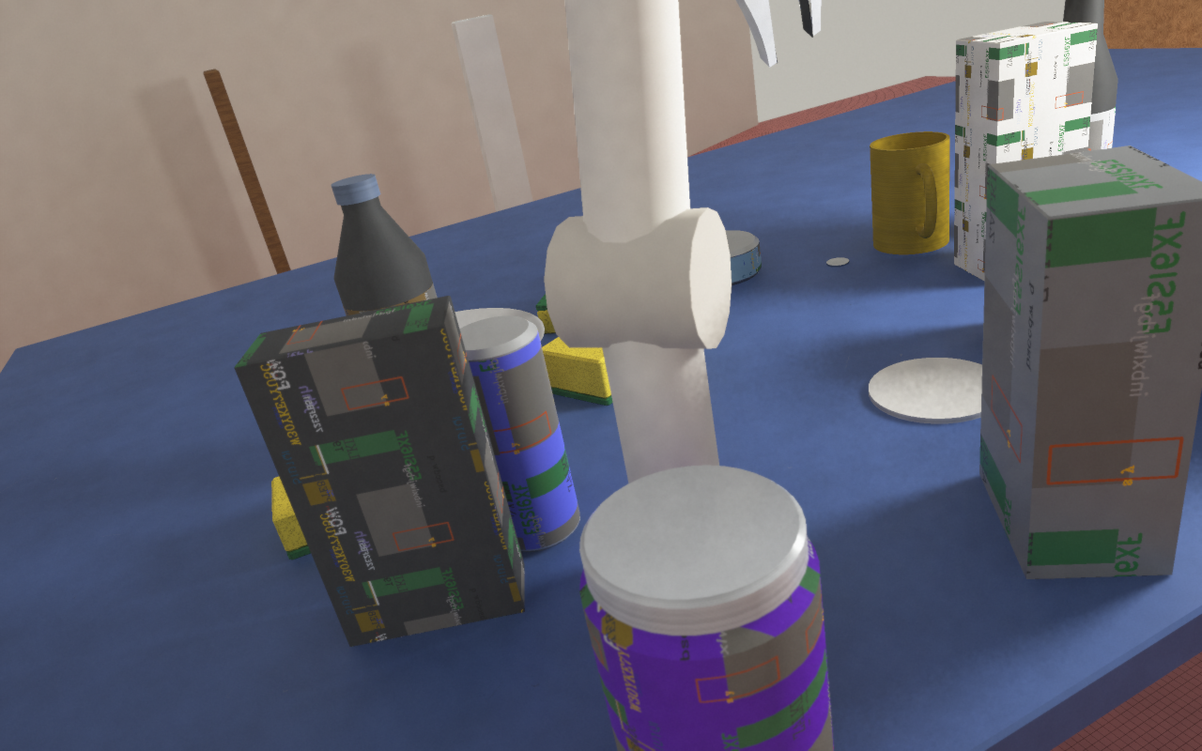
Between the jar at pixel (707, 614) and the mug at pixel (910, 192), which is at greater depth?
mug
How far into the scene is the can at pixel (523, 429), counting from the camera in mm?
447
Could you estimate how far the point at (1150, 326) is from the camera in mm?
331
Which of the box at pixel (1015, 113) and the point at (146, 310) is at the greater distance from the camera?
point at (146, 310)
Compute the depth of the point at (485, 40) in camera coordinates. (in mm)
2275
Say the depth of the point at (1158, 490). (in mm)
364
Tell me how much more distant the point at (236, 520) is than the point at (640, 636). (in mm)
317
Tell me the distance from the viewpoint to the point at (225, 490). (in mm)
623
